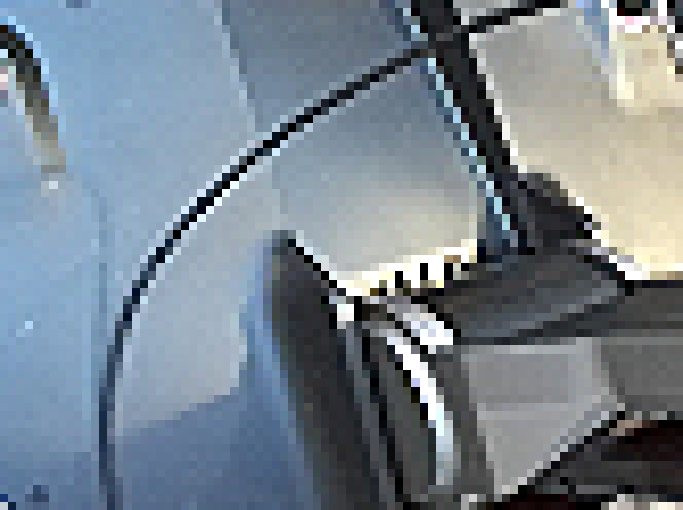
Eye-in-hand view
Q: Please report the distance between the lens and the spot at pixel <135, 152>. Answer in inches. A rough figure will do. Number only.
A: 17
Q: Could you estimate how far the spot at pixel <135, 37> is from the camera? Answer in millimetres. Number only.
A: 457
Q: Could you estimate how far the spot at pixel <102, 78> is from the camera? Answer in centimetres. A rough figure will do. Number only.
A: 44
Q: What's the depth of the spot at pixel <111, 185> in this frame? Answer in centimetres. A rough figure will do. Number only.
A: 43
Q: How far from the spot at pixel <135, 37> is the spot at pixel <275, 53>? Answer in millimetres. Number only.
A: 103
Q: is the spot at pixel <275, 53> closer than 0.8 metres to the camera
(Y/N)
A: Y
